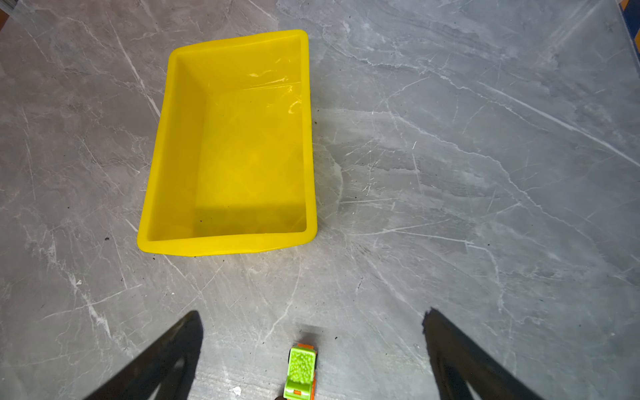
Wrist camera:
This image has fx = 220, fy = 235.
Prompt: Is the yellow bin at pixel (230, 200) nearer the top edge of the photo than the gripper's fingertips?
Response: yep

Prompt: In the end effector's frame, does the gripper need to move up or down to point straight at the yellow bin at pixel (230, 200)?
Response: down

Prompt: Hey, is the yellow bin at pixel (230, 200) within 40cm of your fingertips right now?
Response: yep

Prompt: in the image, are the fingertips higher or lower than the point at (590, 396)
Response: higher

